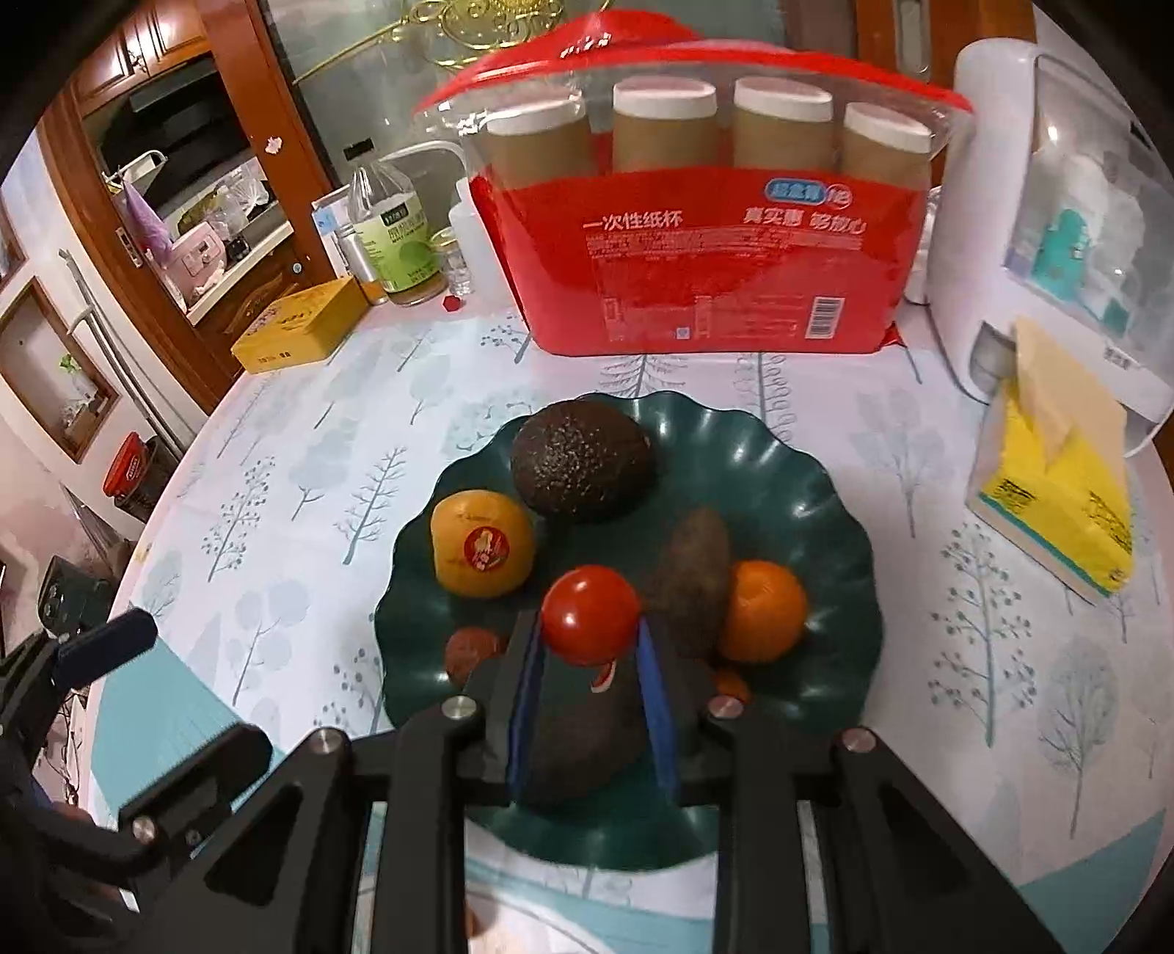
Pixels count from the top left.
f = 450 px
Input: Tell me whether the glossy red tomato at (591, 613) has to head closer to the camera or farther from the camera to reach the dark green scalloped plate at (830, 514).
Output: Farther
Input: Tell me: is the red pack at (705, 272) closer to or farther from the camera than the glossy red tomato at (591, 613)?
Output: Farther
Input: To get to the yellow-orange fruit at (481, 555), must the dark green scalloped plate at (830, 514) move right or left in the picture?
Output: Left
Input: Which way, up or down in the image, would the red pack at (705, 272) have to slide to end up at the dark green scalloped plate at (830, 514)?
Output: Down
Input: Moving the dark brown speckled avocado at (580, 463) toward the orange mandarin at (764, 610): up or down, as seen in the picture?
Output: Down
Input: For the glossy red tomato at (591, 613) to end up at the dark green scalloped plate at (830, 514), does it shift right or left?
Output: Right
